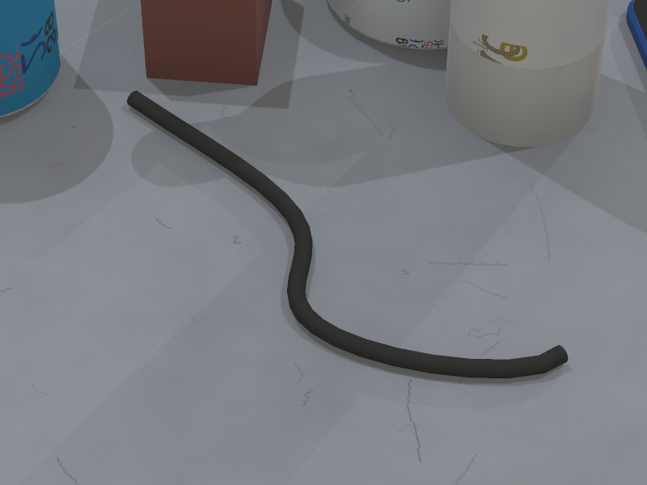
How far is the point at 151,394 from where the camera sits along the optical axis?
64.9cm

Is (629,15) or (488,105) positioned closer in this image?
(488,105)

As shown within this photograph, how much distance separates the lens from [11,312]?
2.213ft

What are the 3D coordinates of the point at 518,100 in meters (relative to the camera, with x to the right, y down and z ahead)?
(0.074, -0.054, 0.719)

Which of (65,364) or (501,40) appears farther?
(501,40)

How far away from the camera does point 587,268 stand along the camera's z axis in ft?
2.269

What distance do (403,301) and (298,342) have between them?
1.66 inches

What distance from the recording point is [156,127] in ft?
2.433

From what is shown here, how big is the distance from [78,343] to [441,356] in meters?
0.127

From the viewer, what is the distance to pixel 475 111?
732mm

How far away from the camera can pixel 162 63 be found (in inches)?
29.73

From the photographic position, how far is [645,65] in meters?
0.766

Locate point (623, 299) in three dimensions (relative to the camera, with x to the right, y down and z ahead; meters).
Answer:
(0.107, 0.020, 0.681)

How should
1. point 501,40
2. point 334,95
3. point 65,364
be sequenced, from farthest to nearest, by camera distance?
point 334,95, point 501,40, point 65,364

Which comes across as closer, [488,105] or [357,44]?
[488,105]

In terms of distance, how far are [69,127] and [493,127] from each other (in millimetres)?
165

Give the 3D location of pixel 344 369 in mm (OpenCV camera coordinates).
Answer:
(7, 44, 658)

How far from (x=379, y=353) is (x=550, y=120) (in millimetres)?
130

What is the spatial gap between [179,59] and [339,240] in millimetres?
109

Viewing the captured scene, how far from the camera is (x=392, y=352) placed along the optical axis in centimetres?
65.5

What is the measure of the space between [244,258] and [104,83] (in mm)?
112

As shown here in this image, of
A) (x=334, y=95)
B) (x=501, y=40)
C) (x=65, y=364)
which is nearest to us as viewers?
(x=65, y=364)

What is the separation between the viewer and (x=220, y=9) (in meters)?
0.732
